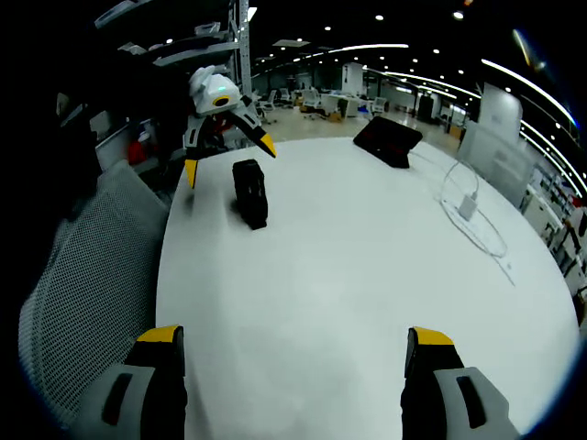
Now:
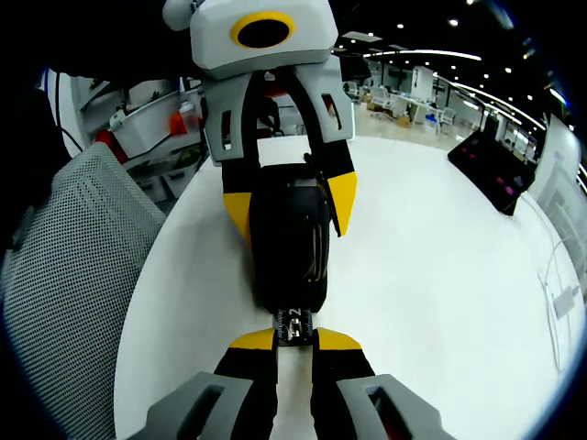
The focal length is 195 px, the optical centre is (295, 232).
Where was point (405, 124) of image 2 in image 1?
[337, 119]
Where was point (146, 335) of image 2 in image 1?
[185, 255]
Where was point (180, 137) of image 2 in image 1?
[140, 163]
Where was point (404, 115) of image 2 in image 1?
[336, 112]
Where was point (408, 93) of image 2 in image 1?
[339, 89]
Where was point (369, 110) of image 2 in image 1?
[301, 113]
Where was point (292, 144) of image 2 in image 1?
[240, 154]
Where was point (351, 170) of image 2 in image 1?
[274, 156]
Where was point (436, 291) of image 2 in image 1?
[332, 203]
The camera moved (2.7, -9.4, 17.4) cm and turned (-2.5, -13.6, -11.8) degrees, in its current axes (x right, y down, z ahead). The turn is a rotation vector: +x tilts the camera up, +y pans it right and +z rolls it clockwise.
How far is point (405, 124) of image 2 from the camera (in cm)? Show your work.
In image 1: (337, 119)
Lens distortion: too large to triangulate
Depth by eye ≈ 301.8 cm
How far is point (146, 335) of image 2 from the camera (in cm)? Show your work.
In image 1: (185, 255)
Lens distortion: too large to triangulate
Depth by eye ≈ 11.1 cm
